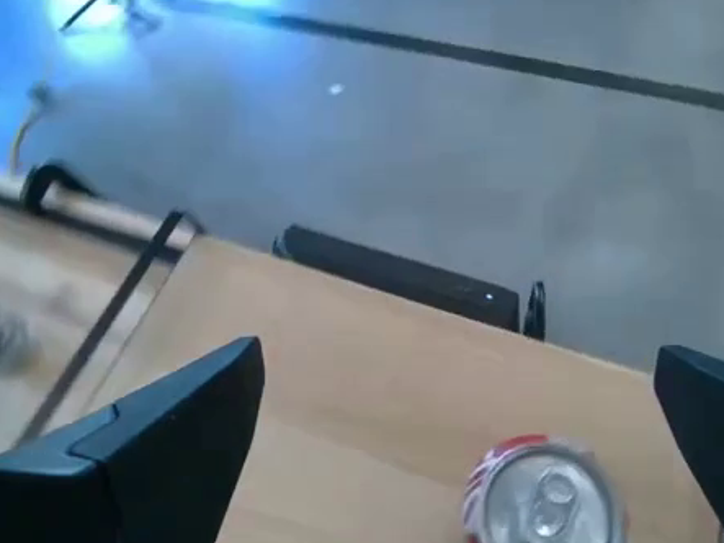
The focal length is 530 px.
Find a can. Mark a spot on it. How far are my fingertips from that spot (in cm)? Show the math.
Where the fingertips would meet: pixel (473, 362), depth: about 10.9 cm
Can: pixel (545, 516), depth: about 19.8 cm
Forward = object depth - fingertip depth = 19.8 - 10.9 = 8.9 cm
Right of the fingertips: about 3.5 cm
Down from the fingertips: about 7.3 cm
Distance = sqrt(forward^2 + right^2 + down^2) = sqrt(8.9^2 + 3.5^2 + 7.3^2) = 12.0 cm
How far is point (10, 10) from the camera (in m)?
2.203
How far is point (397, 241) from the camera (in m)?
1.526
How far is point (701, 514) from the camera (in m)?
0.299
